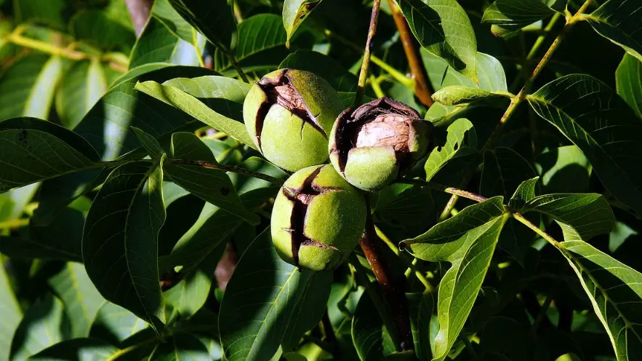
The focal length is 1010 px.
The camera sees the green leaf at (127, 239) at a depth of 50 centimetres.
The physical width of the green leaf at (127, 239) comes out to 4 centimetres.
The width across the green walnut husk at (317, 218) works out to 4 centimetres.
The depth at the green walnut husk at (317, 218) is 46 centimetres.
